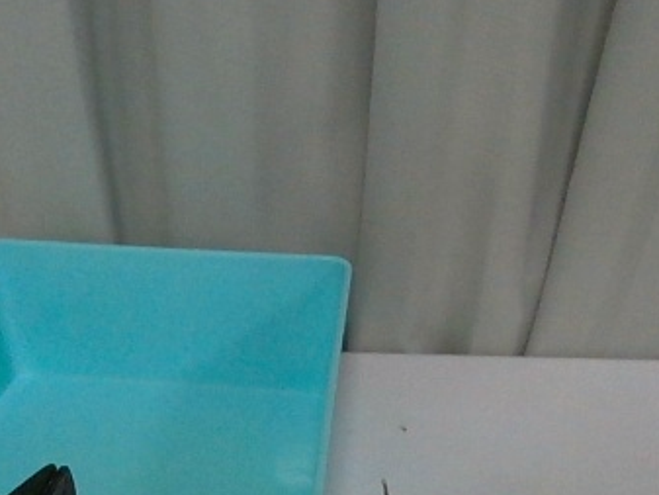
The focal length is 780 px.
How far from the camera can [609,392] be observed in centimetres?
53.9

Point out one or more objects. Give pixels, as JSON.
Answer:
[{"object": "turquoise bin", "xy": [153, 298]}]

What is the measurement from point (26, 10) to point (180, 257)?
0.538 feet

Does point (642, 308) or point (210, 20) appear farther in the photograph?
point (642, 308)

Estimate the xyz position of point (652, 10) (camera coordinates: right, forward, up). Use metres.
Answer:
(0.173, 0.434, 0.127)

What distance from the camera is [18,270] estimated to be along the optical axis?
49.5cm

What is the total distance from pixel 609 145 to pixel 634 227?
0.064m

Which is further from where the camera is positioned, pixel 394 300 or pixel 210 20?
pixel 394 300

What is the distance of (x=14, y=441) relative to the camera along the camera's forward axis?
472 millimetres

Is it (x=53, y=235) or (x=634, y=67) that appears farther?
(x=53, y=235)

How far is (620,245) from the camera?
1.688ft

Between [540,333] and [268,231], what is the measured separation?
20.9 cm

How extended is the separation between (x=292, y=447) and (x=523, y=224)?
20.7 cm

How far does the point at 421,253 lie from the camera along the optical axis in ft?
1.723

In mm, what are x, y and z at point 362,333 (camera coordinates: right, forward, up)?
(24, 560, -62)

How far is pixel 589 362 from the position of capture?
0.569 metres

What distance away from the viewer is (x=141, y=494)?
43.6cm

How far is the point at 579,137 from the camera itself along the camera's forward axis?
1.608 ft
